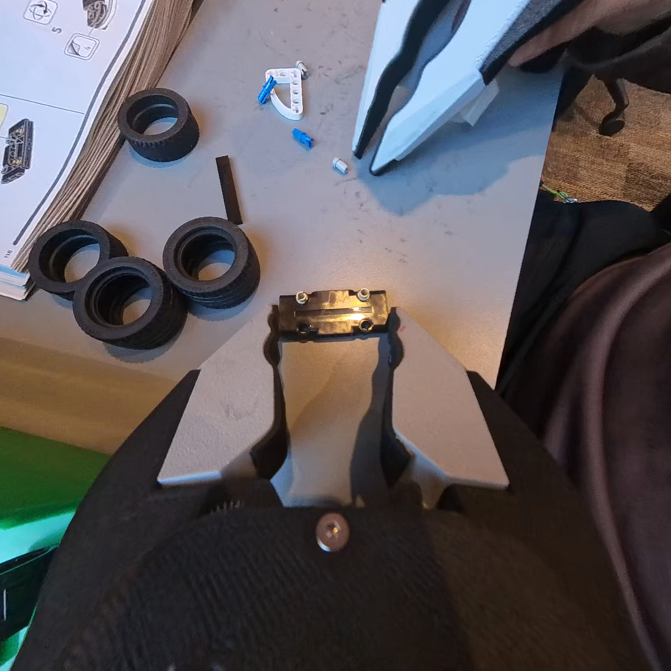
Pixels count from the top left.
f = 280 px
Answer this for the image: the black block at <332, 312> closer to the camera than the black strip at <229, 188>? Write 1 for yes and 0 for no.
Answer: 1
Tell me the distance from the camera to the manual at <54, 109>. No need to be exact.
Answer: Approx. 16 centimeters.
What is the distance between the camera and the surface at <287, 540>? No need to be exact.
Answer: Approx. 5 centimeters.
